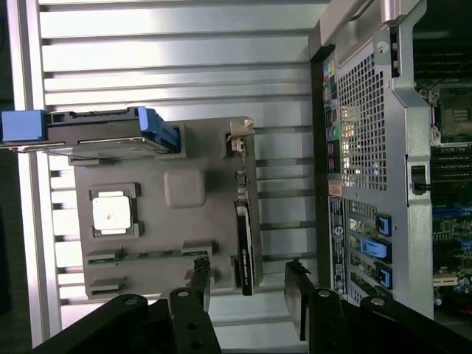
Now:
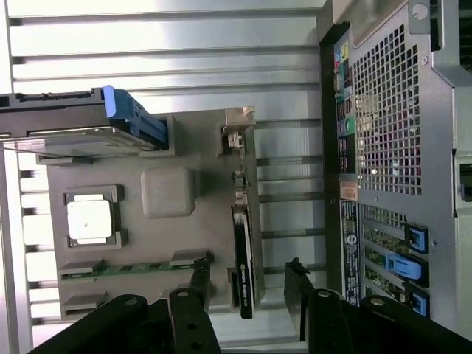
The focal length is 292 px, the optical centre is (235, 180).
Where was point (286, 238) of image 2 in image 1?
[282, 230]
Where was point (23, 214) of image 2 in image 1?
[52, 209]
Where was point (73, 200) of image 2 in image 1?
[97, 196]
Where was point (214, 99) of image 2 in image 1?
[219, 109]
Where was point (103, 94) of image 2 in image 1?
[137, 112]
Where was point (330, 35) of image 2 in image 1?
[319, 54]
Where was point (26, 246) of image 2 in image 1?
[55, 236]
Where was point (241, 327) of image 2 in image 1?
[241, 308]
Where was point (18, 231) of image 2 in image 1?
[49, 223]
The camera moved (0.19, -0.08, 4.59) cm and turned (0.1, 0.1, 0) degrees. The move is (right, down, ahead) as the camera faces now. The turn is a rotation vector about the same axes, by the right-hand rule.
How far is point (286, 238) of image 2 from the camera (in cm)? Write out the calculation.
Same point in image 1: (282, 230)
Lens distortion: small
Corrected for the turn = (282, 230) rotated by (-0.1, -0.1, 0) degrees = (281, 231)
Parallax in y = 231 - 238 = -7 px, too small to triangulate
Depth by eye ≈ 31.9 cm
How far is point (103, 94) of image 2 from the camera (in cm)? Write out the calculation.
Same point in image 1: (137, 112)
Lens distortion: small
Corrected for the turn = (137, 112) rotated by (-0.1, -0.1, 0) degrees = (136, 112)
Parallax in x = 136 - 103 = 33 px
Pixels from centre = 136 - 235 = -99 px
Depth = (focal length · move right - pixels from centre · move ahead) / parallax = (292 · 0.19 - (-99) · 4.59) / 33 = (55.48 - (-454.41)) / 33 = 509.89 / 33 = 15.5 cm
